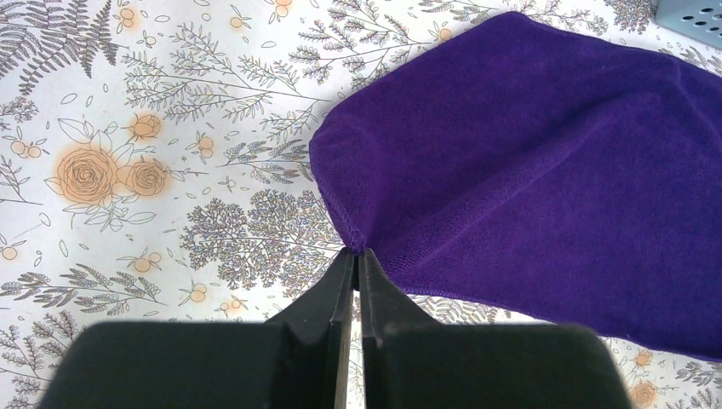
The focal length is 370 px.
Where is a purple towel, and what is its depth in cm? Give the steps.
Position in the image: (518, 164)
Edges: (503, 306), (566, 32)
Span in the image = sqrt((566 - 503)**2 + (306 - 32)**2) = 281 px
True span ~ 25.3 cm
Depth = focal length * true span / span in the image = 370 * 25.3 / 281 = 33.3 cm
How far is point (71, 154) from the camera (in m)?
0.268
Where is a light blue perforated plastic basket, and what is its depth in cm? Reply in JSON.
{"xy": [690, 17], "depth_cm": 33.3}
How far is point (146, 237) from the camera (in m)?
0.280
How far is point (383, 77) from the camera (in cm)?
30.2
